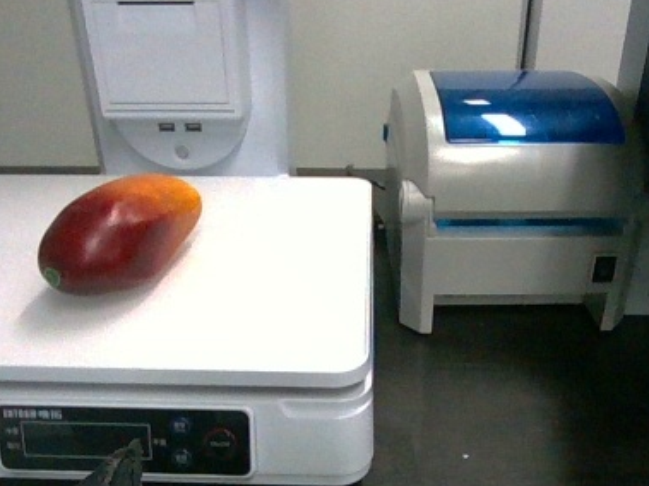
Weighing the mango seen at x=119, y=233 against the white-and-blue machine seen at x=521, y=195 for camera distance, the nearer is the mango.
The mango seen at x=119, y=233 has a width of 2.6 inches.
